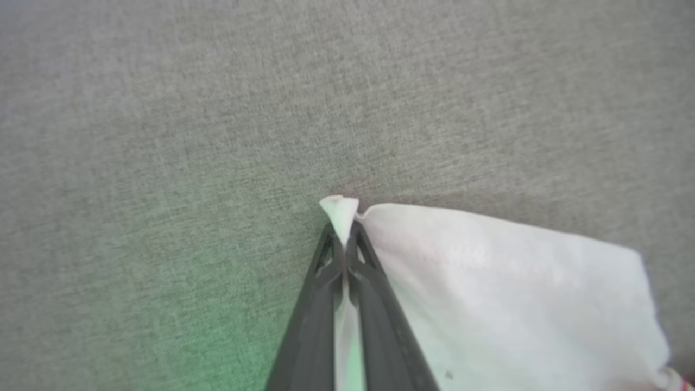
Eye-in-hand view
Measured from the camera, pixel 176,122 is 0.089 meters away.
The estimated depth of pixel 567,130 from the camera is 0.096 meters.
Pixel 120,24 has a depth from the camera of 0.087 meters.
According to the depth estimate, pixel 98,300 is 0.090 meters from the camera.
